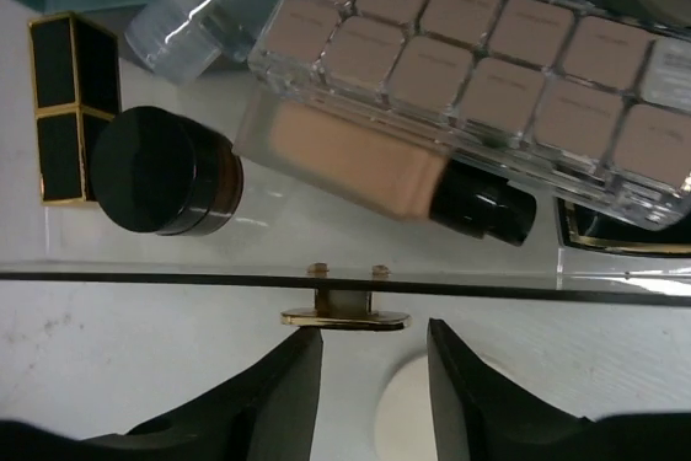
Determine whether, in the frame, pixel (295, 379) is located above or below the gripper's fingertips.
below
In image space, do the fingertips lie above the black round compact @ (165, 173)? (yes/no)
no
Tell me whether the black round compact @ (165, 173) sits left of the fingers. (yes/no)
yes
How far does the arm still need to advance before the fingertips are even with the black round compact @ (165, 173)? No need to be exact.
0.05 metres
